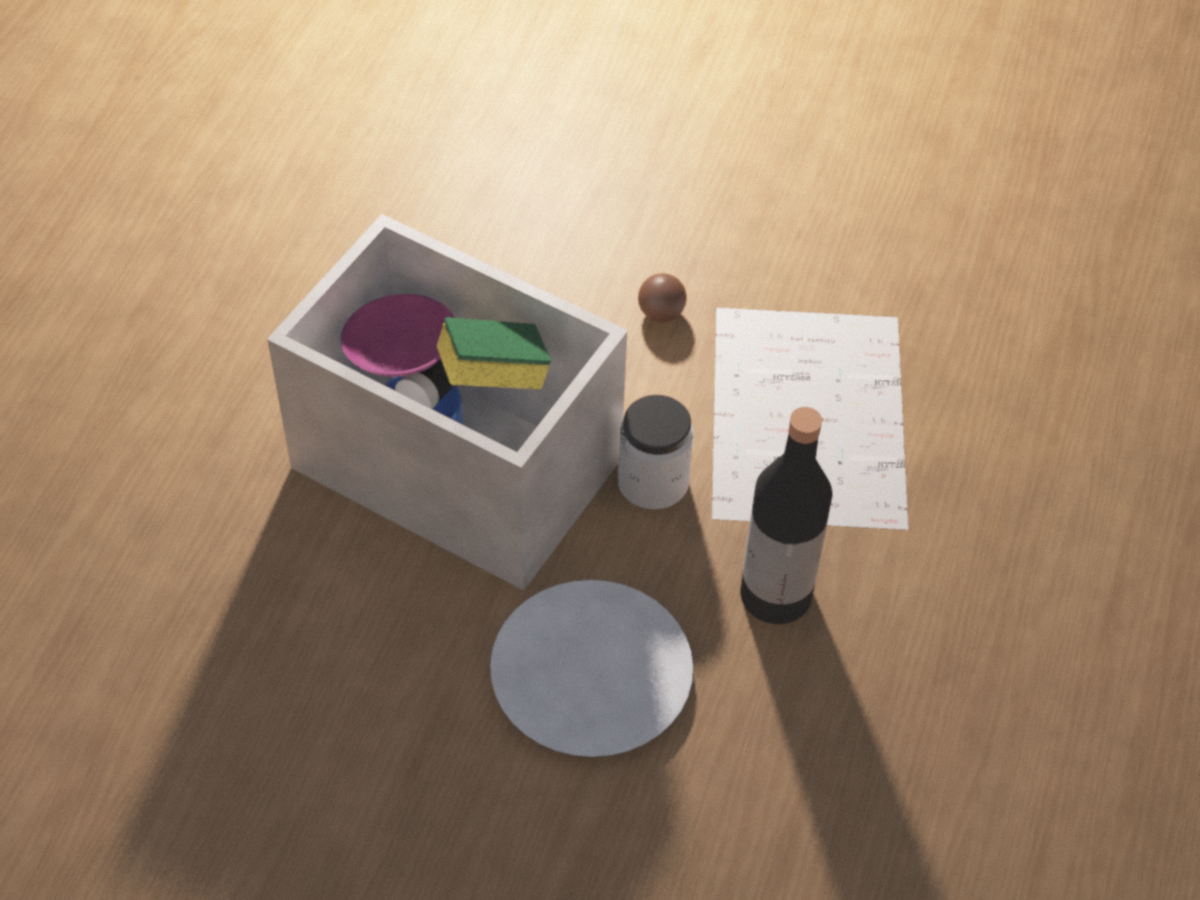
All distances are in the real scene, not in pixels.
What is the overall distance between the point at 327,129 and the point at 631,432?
673 mm

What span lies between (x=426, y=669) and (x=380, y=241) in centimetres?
45.0

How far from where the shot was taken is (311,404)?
2.00 meters

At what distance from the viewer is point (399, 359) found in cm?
203.0

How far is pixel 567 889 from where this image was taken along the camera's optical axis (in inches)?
72.72

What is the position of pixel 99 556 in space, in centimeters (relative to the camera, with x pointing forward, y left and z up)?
(205.8, 52.6, -11.2)

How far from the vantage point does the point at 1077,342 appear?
7.404ft

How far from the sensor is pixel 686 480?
2.09m

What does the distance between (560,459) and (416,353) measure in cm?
20.1

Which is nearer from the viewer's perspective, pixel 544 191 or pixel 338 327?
pixel 338 327

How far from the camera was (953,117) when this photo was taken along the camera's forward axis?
2.47 metres

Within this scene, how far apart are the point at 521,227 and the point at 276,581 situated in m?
0.56

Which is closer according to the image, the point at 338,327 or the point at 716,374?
the point at 338,327

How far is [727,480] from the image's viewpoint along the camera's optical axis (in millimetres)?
2131

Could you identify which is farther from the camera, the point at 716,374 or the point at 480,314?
the point at 716,374

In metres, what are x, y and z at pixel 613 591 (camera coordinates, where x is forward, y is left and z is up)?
(2.028, -0.014, -0.147)

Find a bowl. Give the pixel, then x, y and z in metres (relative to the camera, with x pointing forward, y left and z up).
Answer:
[395, 334], at (2.056, 0.215, 0.121)

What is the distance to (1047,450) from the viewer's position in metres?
2.16
